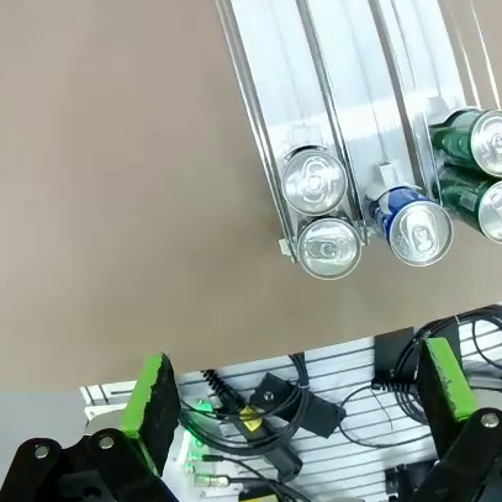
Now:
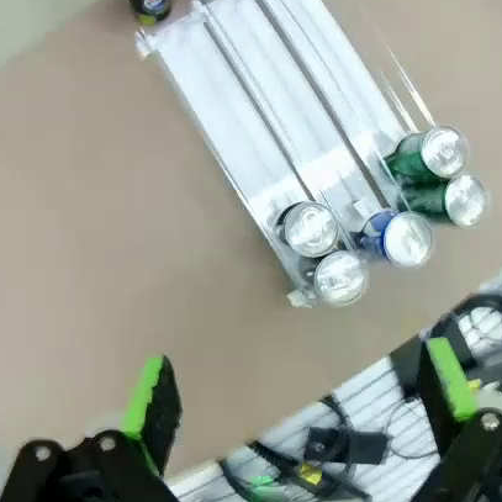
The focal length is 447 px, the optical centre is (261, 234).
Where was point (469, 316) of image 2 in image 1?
[471, 325]
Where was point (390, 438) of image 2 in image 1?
[342, 415]
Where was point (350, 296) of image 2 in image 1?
[335, 272]
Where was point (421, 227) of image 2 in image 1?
[440, 223]
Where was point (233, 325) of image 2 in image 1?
[212, 254]
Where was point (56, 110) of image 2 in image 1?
out of view
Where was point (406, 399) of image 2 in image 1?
[373, 383]
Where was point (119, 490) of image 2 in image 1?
on the gripper
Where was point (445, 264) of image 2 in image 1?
[462, 266]
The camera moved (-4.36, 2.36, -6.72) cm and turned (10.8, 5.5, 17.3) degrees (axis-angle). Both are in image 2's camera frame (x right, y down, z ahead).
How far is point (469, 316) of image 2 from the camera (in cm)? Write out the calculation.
In image 1: (471, 325)
Lens distortion: too large to triangulate
Estimated depth ≈ 71.6 cm
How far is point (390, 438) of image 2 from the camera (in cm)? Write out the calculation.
In image 1: (342, 415)
Lens distortion: too large to triangulate
Estimated depth ≈ 70.2 cm
